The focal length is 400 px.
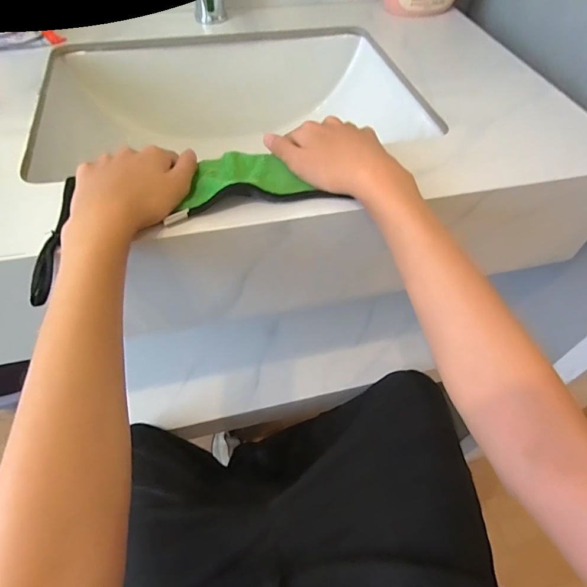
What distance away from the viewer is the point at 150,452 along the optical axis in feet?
1.843

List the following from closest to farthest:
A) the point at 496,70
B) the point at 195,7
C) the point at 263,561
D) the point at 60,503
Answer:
the point at 60,503 < the point at 263,561 < the point at 496,70 < the point at 195,7

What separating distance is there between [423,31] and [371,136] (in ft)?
1.209

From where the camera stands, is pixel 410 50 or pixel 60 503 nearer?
pixel 60 503

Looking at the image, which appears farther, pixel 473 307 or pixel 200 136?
pixel 200 136

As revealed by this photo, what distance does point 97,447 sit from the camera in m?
0.236

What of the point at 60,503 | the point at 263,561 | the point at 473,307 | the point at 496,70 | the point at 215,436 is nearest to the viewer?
the point at 60,503

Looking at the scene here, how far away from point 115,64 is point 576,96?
0.659m

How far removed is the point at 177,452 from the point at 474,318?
1.581 ft

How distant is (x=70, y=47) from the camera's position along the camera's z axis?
55.4 cm

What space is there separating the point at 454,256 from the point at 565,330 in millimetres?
433

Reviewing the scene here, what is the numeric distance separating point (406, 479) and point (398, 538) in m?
0.073

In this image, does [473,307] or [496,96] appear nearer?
[473,307]

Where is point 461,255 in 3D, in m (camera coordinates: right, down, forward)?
(0.131, -0.029, 0.314)

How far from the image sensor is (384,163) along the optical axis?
0.335 meters

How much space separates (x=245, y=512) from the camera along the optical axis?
493 millimetres

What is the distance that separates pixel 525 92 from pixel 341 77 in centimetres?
27.2

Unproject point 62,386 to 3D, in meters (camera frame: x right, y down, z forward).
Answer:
(-0.136, 0.055, 0.237)

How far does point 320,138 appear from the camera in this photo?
36.1 cm

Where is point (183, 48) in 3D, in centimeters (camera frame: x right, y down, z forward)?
(-16.6, -36.8, 60.5)

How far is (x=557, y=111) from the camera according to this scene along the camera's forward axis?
456 millimetres

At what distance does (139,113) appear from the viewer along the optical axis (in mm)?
614

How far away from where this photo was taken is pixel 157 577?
45.0 cm
